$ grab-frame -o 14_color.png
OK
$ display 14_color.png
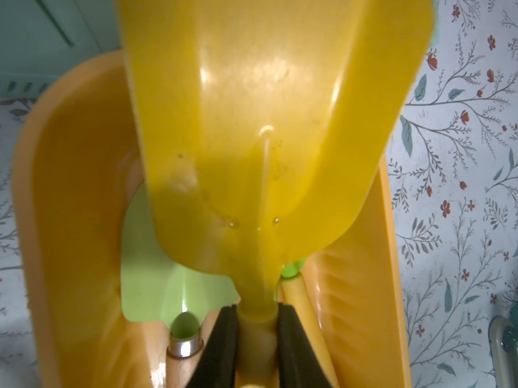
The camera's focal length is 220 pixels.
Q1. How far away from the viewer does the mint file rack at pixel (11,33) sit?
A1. About 7.6 centimeters

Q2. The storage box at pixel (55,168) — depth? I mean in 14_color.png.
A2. About 8.0 centimeters

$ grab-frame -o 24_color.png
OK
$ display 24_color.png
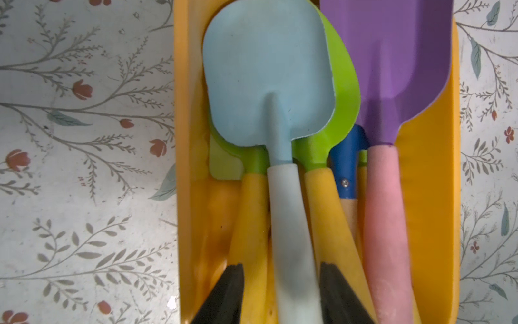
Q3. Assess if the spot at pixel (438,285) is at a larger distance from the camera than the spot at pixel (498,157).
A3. No

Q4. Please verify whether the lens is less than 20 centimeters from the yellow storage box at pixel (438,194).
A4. Yes

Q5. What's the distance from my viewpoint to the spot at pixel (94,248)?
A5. About 15.4 centimeters

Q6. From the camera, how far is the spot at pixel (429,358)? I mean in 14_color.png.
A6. About 23.1 centimeters

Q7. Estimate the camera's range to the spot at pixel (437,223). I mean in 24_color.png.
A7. About 13.4 centimeters

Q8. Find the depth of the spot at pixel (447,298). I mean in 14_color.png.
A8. About 24.2 centimeters

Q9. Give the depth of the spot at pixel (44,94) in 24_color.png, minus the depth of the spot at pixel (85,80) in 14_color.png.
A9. 7.0 centimeters

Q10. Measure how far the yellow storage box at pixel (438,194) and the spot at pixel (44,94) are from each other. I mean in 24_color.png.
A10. About 25.8 centimeters

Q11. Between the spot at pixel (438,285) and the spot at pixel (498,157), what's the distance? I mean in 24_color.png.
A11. About 18.4 centimeters

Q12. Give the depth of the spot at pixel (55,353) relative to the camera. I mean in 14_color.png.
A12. About 7.2 centimeters

